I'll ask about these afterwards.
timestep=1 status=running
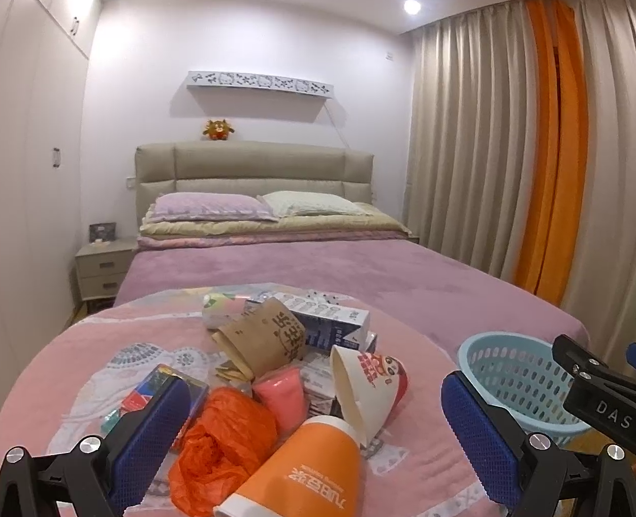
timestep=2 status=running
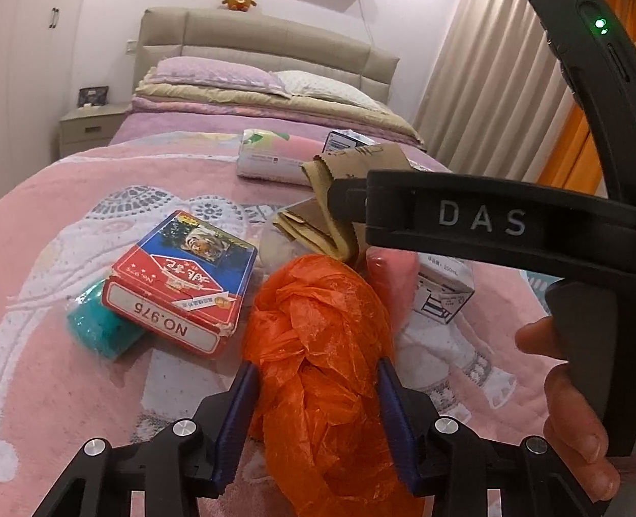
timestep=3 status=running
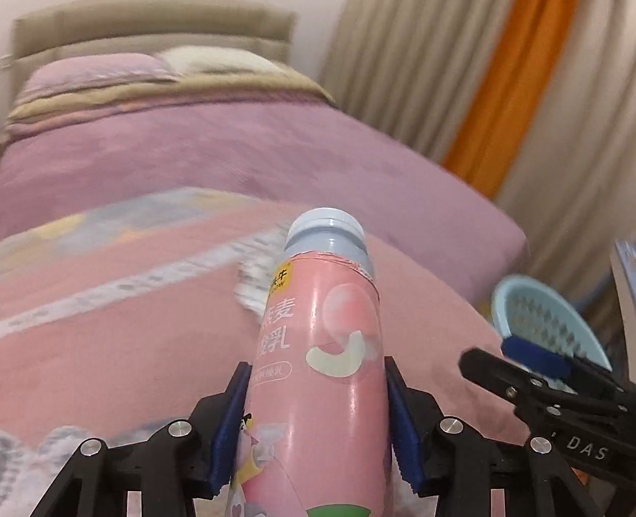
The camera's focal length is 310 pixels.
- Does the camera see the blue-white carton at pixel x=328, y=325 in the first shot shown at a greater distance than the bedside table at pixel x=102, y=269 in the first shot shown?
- no
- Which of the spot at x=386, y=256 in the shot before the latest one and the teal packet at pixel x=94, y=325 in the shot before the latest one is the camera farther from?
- the spot at x=386, y=256 in the shot before the latest one
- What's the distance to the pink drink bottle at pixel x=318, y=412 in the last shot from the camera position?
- 3.2 inches
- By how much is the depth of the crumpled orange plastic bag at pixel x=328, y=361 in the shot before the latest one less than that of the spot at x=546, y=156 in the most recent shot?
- 49.0 inches
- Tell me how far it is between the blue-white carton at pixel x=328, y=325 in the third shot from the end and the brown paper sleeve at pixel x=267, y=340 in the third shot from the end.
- 2.9 inches
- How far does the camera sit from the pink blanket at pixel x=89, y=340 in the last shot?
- 5.8 inches
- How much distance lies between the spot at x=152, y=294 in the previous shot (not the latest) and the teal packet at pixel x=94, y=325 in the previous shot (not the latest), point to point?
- 1.5 inches
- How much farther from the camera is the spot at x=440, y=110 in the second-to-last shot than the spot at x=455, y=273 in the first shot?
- 35.3 inches
